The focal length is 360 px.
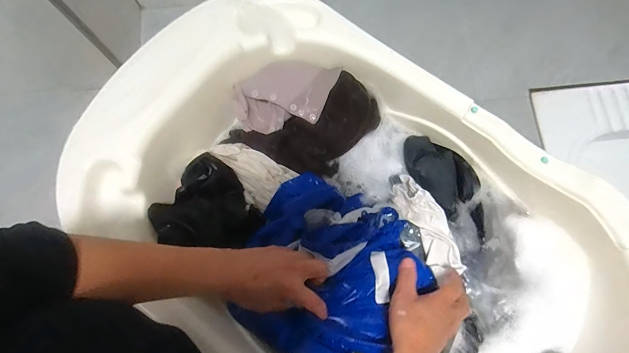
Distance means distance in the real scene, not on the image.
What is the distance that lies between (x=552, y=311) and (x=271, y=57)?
588 mm

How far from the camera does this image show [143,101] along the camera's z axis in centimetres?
54.0

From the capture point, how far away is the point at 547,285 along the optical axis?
21.25 inches

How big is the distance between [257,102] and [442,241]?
1.227ft

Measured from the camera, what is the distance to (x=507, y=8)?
30.48 inches

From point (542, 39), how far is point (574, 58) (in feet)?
0.260

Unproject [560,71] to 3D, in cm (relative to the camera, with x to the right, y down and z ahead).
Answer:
(52.2, -22.3, 75.9)

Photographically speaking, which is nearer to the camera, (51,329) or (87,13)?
(51,329)

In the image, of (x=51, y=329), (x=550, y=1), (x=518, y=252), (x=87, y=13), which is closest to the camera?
(x=51, y=329)

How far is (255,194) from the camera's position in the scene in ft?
1.868

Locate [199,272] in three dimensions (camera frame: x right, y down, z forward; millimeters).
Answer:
(-127, 106, 395)

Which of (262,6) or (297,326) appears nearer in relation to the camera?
(297,326)

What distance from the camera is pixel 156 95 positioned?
541 millimetres

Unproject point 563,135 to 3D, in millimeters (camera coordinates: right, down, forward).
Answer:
(516, -86, 739)

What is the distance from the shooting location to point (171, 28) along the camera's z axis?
572mm

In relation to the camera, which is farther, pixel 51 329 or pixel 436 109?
pixel 436 109

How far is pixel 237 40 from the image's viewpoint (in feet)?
1.811

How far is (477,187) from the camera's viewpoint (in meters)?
0.565

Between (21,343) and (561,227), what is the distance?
26.37 inches

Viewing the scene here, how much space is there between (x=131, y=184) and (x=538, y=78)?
815 mm

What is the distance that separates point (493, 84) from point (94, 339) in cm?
82.4

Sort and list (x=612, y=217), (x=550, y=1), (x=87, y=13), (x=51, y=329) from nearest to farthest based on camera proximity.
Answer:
(x=51, y=329), (x=612, y=217), (x=87, y=13), (x=550, y=1)

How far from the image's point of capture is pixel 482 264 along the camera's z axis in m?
0.571
